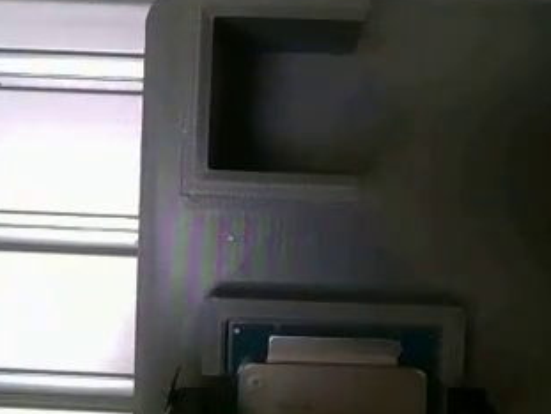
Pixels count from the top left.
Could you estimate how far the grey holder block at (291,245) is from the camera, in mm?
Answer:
About 165 mm.
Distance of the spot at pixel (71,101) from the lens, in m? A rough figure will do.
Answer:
0.17 m, roughly.
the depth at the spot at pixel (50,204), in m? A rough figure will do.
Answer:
Close to 0.17 m.
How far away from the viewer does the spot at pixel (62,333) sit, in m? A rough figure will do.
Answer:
The camera is 0.17 m from the spot at pixel (62,333).
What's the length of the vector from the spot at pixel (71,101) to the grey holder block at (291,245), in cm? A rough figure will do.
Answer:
About 6 cm, straight-line.
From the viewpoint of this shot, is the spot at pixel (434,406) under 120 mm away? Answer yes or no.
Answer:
no
